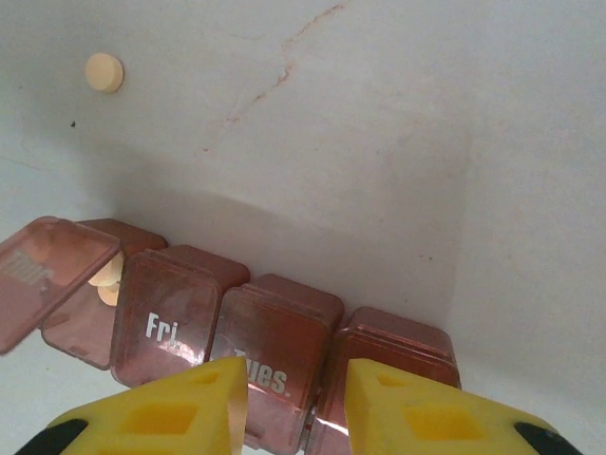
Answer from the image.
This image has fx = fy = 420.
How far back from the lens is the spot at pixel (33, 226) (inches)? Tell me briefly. I'd say 4.0 inches.
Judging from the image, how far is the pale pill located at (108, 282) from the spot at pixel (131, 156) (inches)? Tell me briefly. roughly 1.7 inches
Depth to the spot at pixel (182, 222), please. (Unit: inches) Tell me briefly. About 5.0 inches from the camera.
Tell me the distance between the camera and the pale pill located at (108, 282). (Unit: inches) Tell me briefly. Approximately 4.3 inches.
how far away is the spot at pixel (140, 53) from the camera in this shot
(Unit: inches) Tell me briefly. 4.9 inches, roughly.
